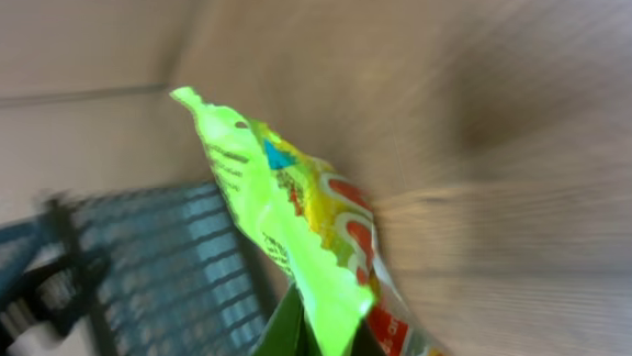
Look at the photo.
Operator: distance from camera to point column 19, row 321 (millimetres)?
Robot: approximately 269 mm
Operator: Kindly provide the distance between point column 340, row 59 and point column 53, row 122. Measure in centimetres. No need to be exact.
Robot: approximately 65 cm
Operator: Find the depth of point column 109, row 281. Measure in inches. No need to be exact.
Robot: approximately 19 in
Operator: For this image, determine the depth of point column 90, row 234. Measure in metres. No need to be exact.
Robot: approximately 0.49 m
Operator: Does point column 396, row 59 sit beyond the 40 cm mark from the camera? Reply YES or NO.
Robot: NO
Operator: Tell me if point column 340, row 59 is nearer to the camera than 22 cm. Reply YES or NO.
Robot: NO
